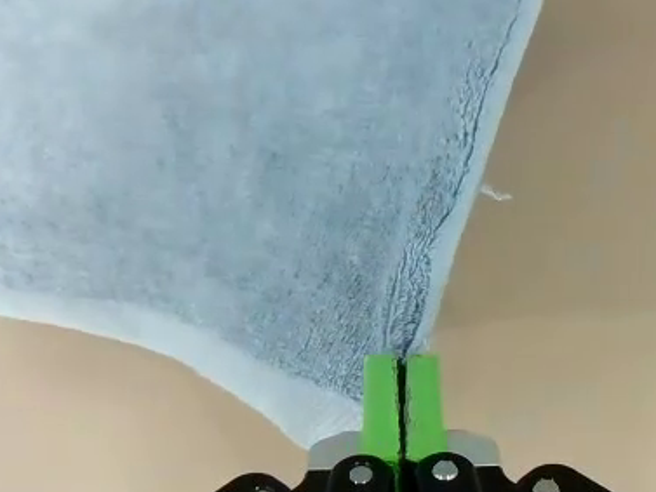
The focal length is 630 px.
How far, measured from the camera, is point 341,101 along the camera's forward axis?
0.914 ft

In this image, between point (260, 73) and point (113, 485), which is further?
point (113, 485)

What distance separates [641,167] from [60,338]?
1.037 ft

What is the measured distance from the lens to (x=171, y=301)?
1.036 feet

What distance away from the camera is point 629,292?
0.275 metres

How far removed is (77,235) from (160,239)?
1.98 inches

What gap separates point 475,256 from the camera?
0.284 meters

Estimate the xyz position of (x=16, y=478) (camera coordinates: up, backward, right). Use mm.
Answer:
(-153, -365, -209)

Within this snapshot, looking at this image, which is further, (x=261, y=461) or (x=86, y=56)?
(x=261, y=461)

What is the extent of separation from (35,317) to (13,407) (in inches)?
2.70

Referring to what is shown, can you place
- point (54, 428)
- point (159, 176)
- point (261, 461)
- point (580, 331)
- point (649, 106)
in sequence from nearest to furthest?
point (649, 106)
point (580, 331)
point (159, 176)
point (261, 461)
point (54, 428)

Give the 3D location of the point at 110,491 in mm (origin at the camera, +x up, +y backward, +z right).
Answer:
(-148, -351, -135)

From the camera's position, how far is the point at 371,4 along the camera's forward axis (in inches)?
10.51

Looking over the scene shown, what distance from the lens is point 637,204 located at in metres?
0.266

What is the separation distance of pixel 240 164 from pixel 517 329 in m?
0.152

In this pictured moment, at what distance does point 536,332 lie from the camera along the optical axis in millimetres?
287

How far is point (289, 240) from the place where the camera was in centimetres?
29.3

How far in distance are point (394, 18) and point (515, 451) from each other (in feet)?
0.721

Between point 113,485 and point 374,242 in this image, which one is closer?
point 374,242

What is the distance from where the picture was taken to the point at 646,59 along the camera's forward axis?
25.2 centimetres

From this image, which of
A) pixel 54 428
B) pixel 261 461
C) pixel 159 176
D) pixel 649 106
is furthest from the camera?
pixel 54 428

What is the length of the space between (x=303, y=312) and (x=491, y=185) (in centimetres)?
10.5

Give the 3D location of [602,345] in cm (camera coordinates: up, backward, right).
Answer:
(-4.9, -28.2, 13.2)
